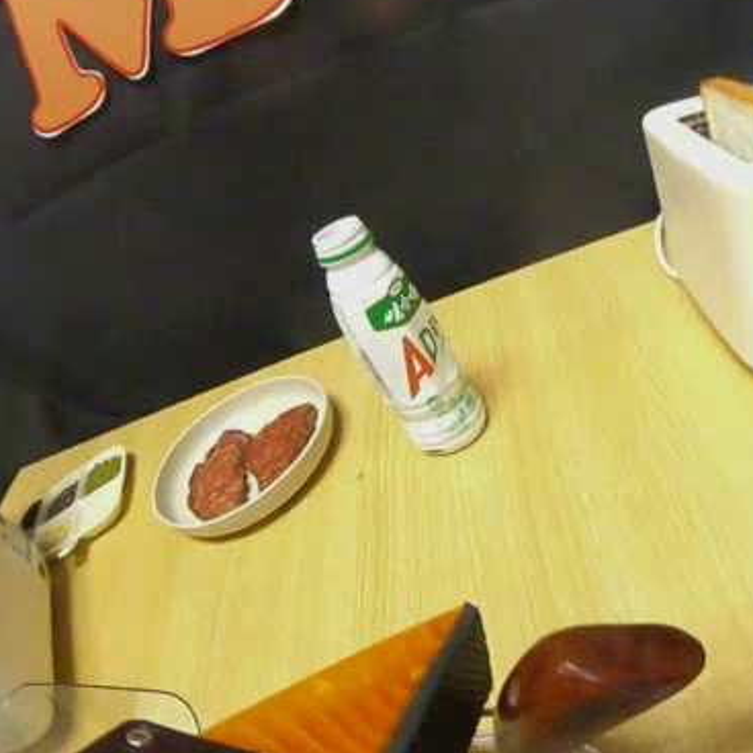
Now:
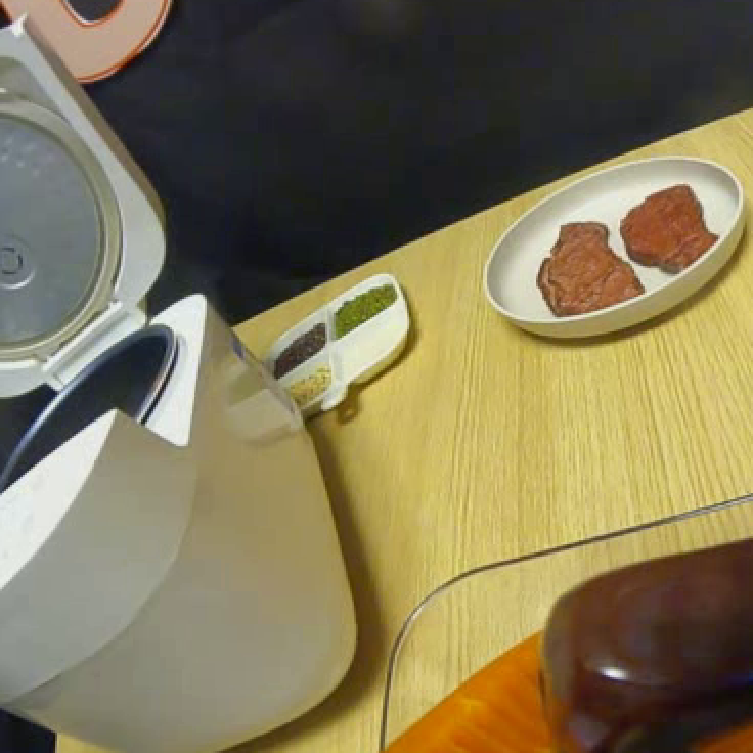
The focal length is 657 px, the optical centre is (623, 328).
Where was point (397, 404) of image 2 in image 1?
[105, 557]
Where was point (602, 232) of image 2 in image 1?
[242, 442]
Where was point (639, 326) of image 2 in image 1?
[233, 534]
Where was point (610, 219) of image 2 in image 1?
[252, 431]
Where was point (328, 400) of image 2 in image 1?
[63, 549]
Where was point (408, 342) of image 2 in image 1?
[120, 510]
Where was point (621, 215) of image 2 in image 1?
[259, 428]
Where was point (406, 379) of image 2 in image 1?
[114, 539]
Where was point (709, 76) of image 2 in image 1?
hidden
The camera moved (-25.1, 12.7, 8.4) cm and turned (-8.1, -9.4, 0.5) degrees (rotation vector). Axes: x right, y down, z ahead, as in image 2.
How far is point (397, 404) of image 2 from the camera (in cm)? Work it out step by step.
Match in image 1: (105, 557)
Lens distortion: too large to triangulate
Estimated depth ≈ 47.3 cm
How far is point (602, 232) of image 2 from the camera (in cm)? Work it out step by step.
Match in image 1: (242, 442)
Lens distortion: too large to triangulate
Estimated depth ≈ 52.0 cm
